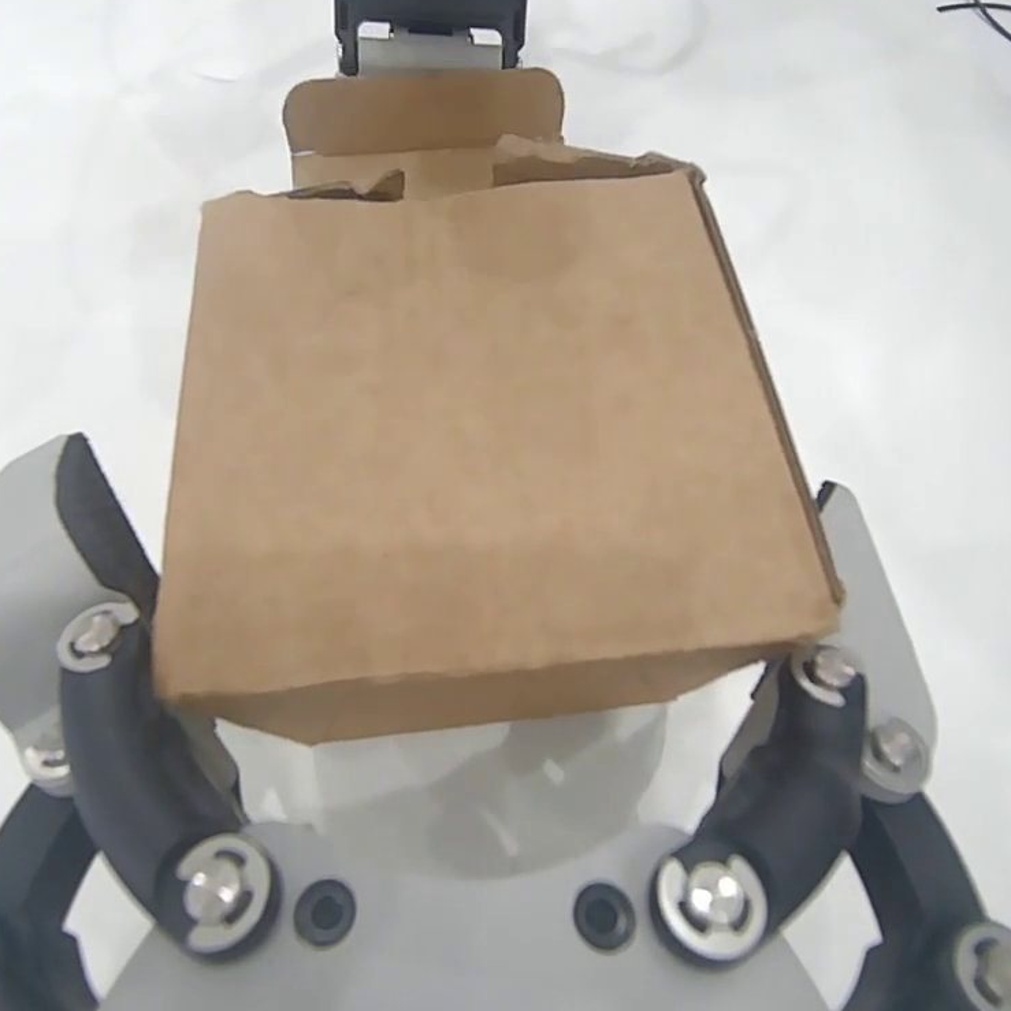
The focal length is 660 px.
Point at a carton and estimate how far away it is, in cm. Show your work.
Pixel: (465, 458)
Edges: (178, 427), (762, 361)
Apparent size = sqrt((762 - 178)^2 + (427 - 361)^2) = 588 px
True size ≈ 8.2 cm
Depth = focal length * true size / apparent size = 660 * 8.2 / 588 = 9.2 cm
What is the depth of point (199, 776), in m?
0.073
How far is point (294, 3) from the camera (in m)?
0.268
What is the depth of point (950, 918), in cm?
6.6
